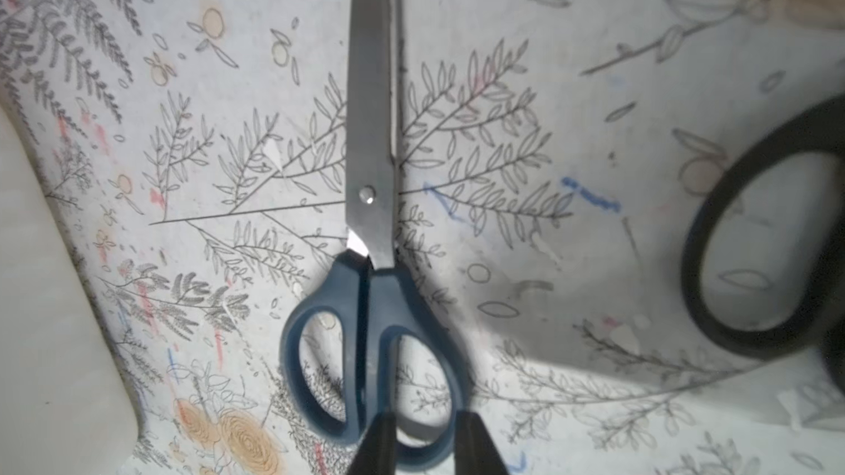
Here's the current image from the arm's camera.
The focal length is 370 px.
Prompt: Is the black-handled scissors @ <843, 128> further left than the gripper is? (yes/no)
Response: no

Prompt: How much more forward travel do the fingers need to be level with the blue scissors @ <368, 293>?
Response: 3.0 cm

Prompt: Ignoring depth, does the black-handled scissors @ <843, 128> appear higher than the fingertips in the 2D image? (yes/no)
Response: yes

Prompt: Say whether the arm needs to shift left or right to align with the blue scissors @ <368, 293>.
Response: left

